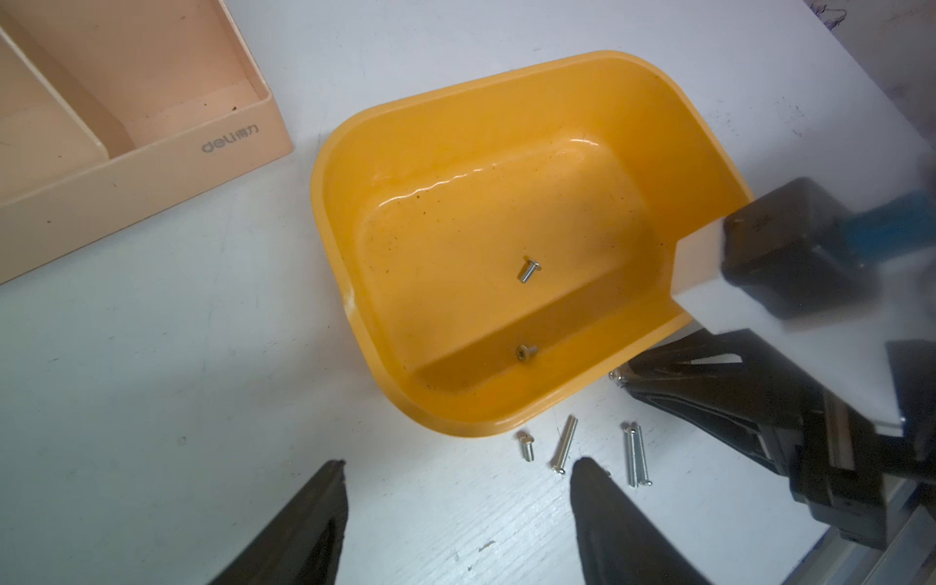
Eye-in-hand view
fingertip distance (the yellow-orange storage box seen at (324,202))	13 cm
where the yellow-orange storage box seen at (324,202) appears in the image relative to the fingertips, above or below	above
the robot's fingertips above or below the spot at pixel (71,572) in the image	above
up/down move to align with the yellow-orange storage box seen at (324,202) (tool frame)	up by 5 cm
